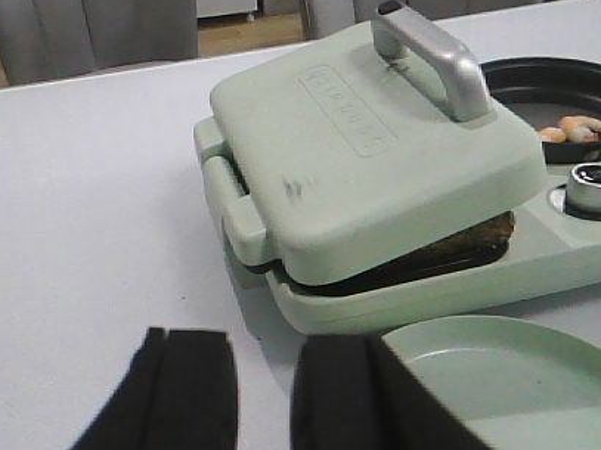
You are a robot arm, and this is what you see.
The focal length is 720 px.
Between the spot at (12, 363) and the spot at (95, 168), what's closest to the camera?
Of the spot at (12, 363) and the spot at (95, 168), the lower depth value goes to the spot at (12, 363).
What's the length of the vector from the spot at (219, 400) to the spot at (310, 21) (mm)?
From the spot at (219, 400) to the spot at (310, 21) it is 1285 millimetres.
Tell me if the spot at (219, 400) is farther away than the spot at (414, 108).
No
